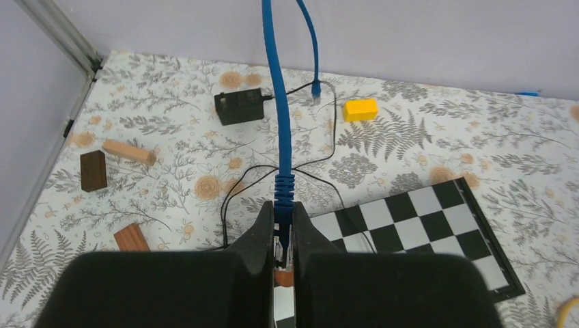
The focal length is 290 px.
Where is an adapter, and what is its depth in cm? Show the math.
Location: (239, 106)
Edges: (215, 110), (262, 104)
Size in the image = sqrt((262 - 215)**2 + (110 - 104)**2) = 47 px
Real size ~ 7.1 cm
Distance from the camera = focal length * real size / size in the image = 290 * 7.1 / 47 = 43.8 cm
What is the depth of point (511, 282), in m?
0.355
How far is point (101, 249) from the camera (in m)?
0.403
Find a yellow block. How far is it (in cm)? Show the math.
Location: (360, 110)
Edges: (342, 111), (378, 108)
Size in the image = sqrt((378 - 342)**2 + (111 - 108)**2) = 36 px
Real size ~ 5.6 cm
Distance from the camera = focal length * real size / size in the image = 290 * 5.6 / 36 = 45.1 cm
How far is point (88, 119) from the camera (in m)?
0.486
